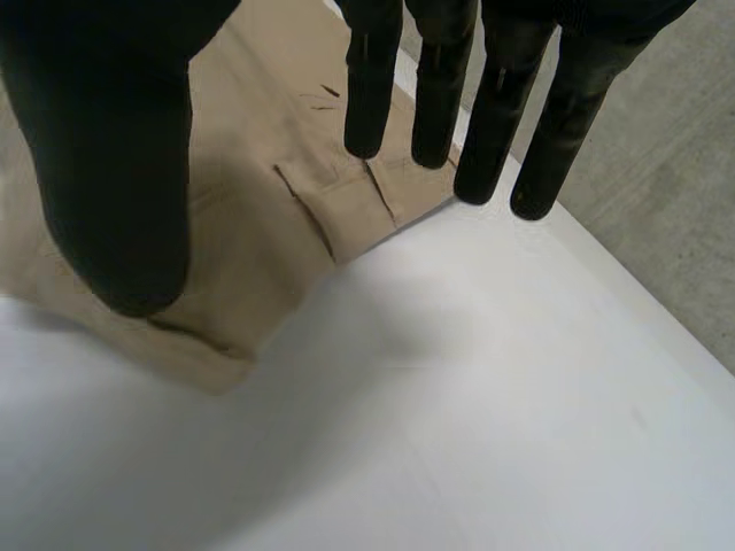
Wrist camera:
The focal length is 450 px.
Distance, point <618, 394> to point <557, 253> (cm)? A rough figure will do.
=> about 18 centimeters
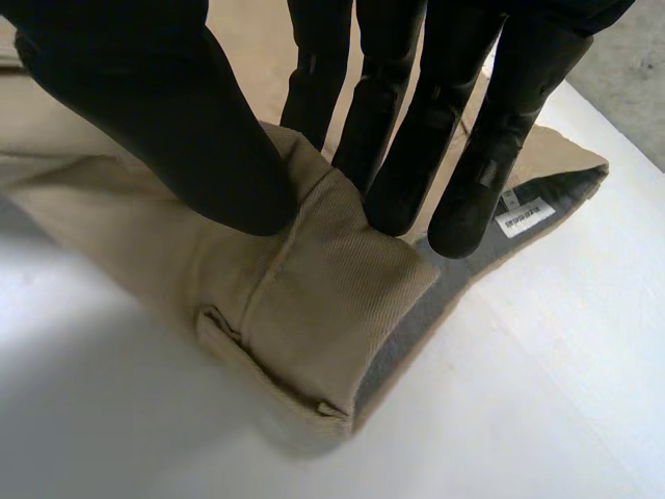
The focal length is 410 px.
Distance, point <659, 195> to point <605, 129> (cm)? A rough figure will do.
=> about 12 centimeters
